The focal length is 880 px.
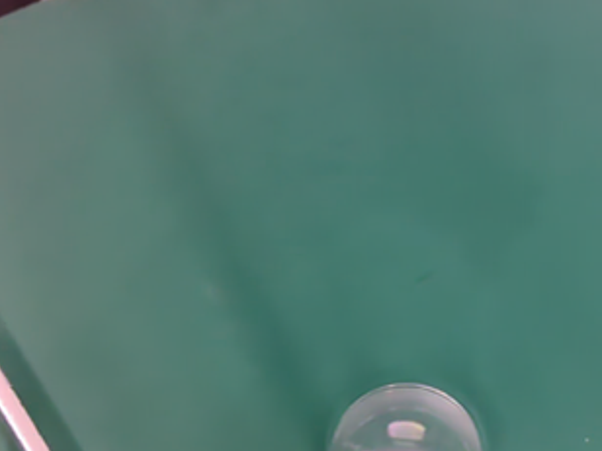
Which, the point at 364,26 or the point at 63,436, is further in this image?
the point at 63,436

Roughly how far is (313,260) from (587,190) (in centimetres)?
13.6

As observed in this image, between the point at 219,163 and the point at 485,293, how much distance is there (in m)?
0.141

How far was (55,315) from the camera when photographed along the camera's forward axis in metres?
0.451

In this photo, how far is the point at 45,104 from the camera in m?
0.443

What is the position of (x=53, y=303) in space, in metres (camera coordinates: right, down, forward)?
(-0.118, 0.038, 0.450)

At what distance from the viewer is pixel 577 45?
1.323 feet

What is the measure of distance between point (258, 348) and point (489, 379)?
114 millimetres

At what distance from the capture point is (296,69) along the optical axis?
1.390 feet

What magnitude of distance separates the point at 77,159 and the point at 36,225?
38 mm

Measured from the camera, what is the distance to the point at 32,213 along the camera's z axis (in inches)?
17.64

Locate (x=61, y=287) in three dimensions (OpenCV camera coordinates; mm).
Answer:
(-114, 31, 449)

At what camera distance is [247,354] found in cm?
43.8

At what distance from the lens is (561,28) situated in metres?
0.404

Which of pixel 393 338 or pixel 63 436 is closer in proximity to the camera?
pixel 393 338

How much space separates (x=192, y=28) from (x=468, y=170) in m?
0.144

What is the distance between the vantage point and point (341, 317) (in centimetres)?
43.0

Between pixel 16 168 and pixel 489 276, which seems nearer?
pixel 489 276

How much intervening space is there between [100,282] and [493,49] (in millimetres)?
218

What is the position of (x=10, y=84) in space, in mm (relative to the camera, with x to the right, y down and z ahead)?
(-133, -65, 444)

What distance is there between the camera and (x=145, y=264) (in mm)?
442
